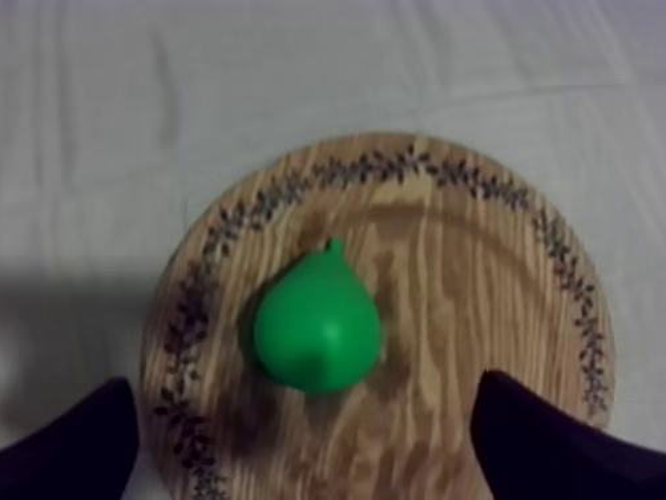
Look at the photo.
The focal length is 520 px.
Q: From this vantage point, how far off is the pear near [315, 323]? In inches, please.
A: 11.4 inches
Q: How far is it from point [334, 108] over to point [640, 44]? In inches, please.
A: 13.9 inches
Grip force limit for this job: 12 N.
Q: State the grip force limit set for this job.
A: 12 N
Q: Taking depth into account, what's the distance between the board near [472, 266] and the pear near [315, 323]? In inches, please.
A: 5.1 inches
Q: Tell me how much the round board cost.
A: I can't tell its price from a photo.
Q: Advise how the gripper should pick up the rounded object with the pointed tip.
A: Gently, around its widest part.
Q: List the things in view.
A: A shiny green teardrop-shaped object sits on a round wood-grain board with a dark leafy border, on a pale cloth, with two dark gripper fingers at the bottom edge.
Q: depth from camera for the board near [472, 266]
In inches, please.
A: 13.9 inches
